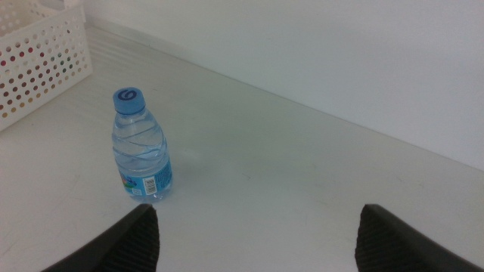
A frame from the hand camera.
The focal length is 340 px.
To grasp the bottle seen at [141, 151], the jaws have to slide left.
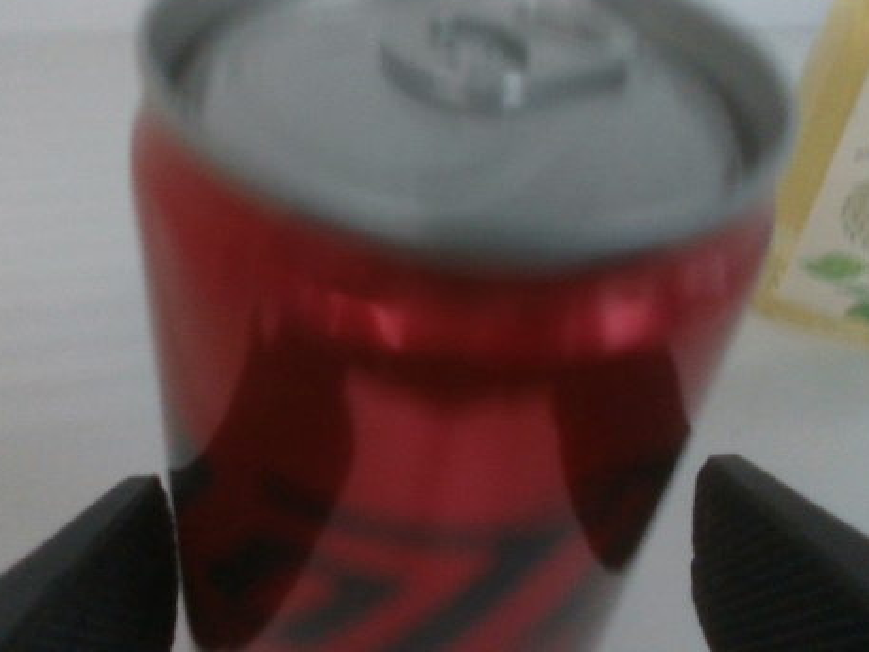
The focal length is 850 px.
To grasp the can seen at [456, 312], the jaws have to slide right.
